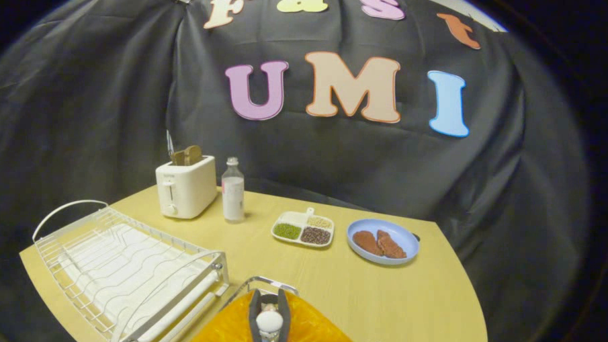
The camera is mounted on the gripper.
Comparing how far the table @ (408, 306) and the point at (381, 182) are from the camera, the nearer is the table @ (408, 306).
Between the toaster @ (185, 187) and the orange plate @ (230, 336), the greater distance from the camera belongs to the toaster.
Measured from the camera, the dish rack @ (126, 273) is 29.5 cm away.
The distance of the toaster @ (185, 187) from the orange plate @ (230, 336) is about 54.7 cm.
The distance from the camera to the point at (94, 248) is 33.4 cm.
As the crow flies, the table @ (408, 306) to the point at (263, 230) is 41.5 cm.
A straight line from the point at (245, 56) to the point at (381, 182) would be 82.9 cm long.
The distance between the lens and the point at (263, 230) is 54.9 cm.
